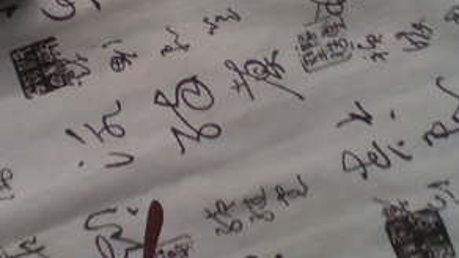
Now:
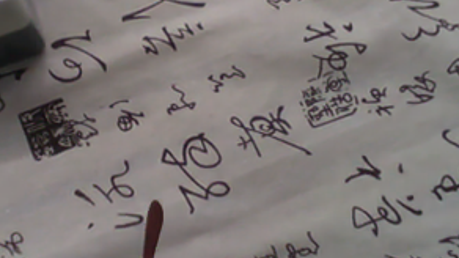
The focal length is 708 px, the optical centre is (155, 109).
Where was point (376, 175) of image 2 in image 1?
[367, 120]
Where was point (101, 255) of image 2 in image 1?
[91, 194]
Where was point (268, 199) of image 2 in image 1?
[259, 142]
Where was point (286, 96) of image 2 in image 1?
[282, 40]
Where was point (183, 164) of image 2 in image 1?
[175, 106]
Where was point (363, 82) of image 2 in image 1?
[360, 28]
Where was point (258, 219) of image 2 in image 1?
[249, 162]
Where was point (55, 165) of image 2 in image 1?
[46, 104]
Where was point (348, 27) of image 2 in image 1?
out of view
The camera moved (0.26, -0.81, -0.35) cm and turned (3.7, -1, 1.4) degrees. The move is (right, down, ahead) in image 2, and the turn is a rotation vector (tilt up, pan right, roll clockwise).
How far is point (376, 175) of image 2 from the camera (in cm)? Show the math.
In image 1: (367, 120)
Lens distortion: small
Without the rotation = (367, 120) rotated by (-3.7, 1, -1.4) degrees = (382, 161)
Parallax in y = 161 − 175 = -14 px
Pixels from centre = 161 − 109 = 52 px
Depth = (focal length × move down − pixels from centre × move ahead) ÷ parallax = (708 × (-0.81) − 52 × (-0.35)) ÷ (-14) = (-573.48 − (-18.2)) ÷ (-14) = -555.28 ÷ (-14) = 39.7 cm
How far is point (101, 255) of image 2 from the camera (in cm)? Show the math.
In image 1: (91, 194)
Lens distortion: small
Without the rotation = (91, 194) rotated by (-3.7, 1, -1.4) degrees = (106, 242)
Parallax in y = 242 − 255 = -13 px
Pixels from centre = 242 − 109 = 133 px
Depth = (focal length × move down − pixels from centre × move ahead) ÷ parallax = (708 × (-0.81) − 133 × (-0.35)) ÷ (-13) = (-573.48 − (-46.55)) ÷ (-13) = -526.93 ÷ (-13) = 40.5 cm
